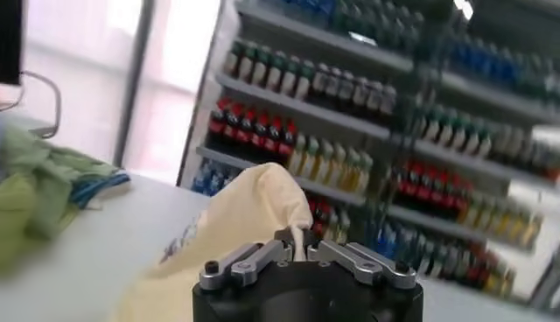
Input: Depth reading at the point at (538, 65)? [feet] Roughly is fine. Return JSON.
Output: {"value_ft": 5}
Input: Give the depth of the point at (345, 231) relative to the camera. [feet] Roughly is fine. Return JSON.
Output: {"value_ft": 5}
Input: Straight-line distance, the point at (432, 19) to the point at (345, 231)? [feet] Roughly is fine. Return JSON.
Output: {"value_ft": 4}
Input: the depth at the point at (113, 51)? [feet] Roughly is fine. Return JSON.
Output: {"value_ft": 6}
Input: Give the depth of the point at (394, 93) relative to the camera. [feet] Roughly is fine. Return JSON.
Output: {"value_ft": 5}
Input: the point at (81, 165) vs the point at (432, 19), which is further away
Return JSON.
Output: {"value": "point at (432, 19)"}
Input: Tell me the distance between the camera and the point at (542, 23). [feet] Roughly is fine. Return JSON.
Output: {"value_ft": 4}
